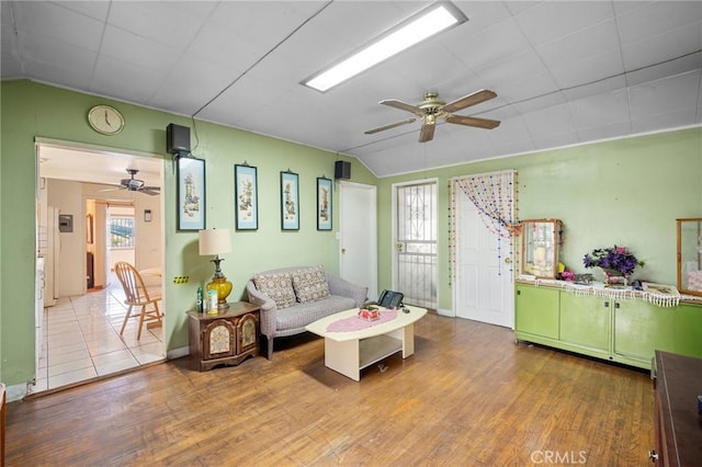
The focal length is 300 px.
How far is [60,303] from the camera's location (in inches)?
223

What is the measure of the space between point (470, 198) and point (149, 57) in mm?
4116

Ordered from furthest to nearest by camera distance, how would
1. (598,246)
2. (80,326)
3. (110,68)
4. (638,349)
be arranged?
1. (80,326)
2. (598,246)
3. (638,349)
4. (110,68)

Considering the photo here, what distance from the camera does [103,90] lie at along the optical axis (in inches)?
108

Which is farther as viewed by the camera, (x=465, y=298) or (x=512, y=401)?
(x=465, y=298)

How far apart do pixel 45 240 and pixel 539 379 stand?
26.3 ft

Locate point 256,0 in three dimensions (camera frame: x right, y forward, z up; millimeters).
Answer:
(-541, 1709, 1329)

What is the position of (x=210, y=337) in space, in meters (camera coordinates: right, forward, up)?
(-1.40, 2.99, -1.03)

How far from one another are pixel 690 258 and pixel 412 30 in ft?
11.3

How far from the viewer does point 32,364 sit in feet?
8.32

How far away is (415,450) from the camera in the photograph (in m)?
1.89

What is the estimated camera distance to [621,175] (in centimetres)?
334

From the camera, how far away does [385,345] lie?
11.0 ft

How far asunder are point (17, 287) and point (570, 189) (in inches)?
223

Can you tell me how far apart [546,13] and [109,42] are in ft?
9.39

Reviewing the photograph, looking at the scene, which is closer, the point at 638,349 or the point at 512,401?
the point at 512,401

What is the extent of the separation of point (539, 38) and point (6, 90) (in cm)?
411

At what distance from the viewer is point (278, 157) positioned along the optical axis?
419cm

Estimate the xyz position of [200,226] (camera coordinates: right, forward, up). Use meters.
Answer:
(-1.74, 3.46, 0.08)

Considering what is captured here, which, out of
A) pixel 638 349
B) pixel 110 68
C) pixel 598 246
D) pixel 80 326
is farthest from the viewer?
pixel 80 326

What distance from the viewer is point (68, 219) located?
630 cm

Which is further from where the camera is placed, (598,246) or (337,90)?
(598,246)

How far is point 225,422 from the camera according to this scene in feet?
7.18
